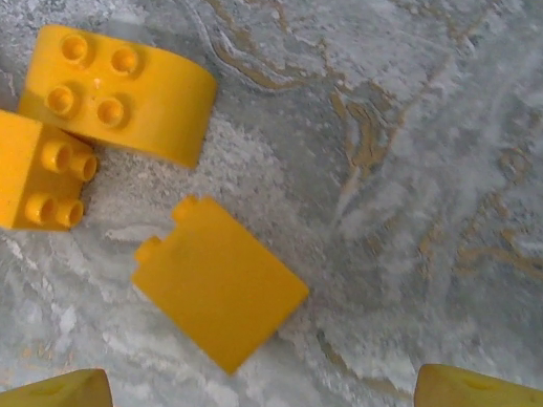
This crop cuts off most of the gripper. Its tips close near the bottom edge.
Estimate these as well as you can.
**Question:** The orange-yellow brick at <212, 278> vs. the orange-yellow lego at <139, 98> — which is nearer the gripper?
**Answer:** The orange-yellow brick.

